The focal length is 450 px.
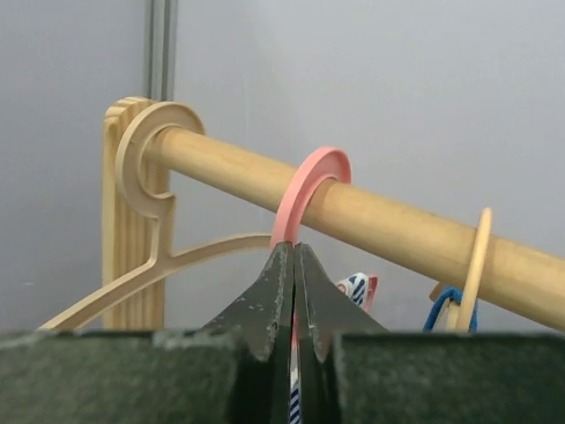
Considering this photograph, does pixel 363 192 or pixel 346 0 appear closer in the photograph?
pixel 363 192

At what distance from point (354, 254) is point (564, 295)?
0.370m

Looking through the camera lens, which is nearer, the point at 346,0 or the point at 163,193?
the point at 163,193

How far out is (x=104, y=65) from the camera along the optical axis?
60.3 centimetres

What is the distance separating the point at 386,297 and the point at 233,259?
0.250m

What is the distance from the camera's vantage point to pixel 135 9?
1.997 feet

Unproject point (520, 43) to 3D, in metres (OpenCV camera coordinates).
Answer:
(0.208, -0.148, 0.380)

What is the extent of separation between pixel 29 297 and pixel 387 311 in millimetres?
481

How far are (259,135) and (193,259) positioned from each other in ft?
0.864

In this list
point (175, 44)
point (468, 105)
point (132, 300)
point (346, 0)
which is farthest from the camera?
point (175, 44)

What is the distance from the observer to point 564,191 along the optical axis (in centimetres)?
38.8

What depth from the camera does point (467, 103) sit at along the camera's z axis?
419 mm

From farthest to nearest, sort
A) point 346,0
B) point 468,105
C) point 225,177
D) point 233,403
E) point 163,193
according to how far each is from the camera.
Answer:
point 346,0 → point 468,105 → point 163,193 → point 225,177 → point 233,403

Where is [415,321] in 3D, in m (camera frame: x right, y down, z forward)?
(0.148, 0.122, 0.501)

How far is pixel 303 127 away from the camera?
53.8cm

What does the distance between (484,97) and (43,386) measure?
0.444 m

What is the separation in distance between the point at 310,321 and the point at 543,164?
1.276ft

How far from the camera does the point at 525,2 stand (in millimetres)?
370

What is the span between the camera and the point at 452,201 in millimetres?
451

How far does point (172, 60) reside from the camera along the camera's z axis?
2.112 ft

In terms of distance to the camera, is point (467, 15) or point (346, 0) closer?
point (467, 15)

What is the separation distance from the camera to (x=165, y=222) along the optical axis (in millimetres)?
323

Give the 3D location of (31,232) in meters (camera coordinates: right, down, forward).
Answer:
(-0.330, 0.027, 0.605)
